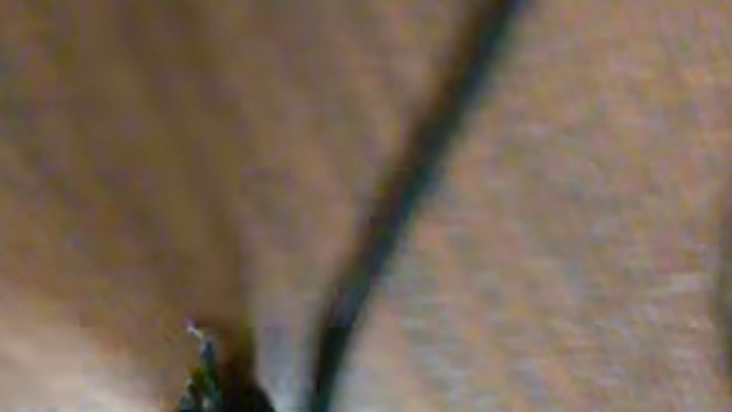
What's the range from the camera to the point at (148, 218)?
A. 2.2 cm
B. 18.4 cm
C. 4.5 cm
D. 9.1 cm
D
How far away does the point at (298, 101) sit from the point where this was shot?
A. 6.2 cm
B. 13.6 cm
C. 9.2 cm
C
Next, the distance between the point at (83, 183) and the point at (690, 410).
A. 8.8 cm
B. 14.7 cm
A
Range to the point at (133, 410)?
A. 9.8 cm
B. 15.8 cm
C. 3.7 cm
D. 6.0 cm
A
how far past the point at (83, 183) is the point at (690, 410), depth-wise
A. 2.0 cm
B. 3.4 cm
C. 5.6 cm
B
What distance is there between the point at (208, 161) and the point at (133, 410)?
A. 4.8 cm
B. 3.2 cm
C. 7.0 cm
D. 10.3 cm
B
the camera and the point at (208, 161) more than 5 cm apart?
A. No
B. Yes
B
